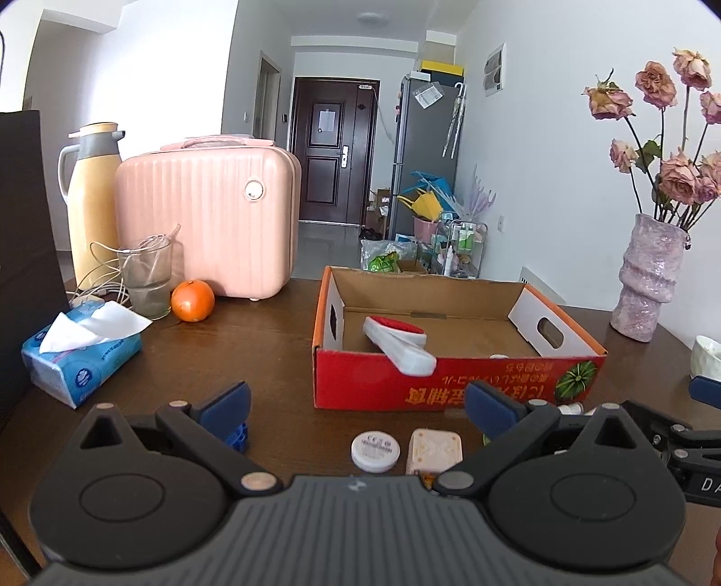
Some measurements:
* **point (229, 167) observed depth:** 0.418 metres
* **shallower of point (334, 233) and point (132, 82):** point (132, 82)
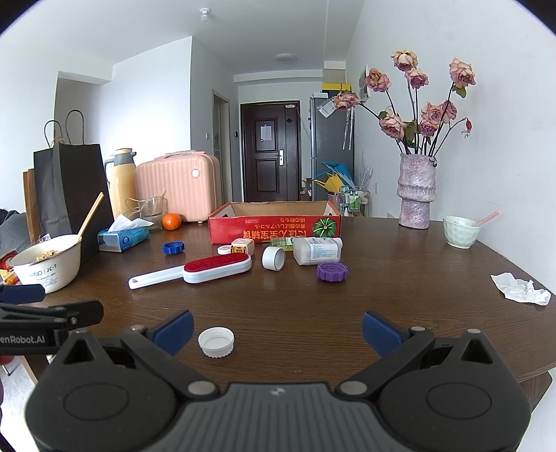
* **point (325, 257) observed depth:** 0.500 metres
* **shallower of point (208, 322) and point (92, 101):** point (208, 322)
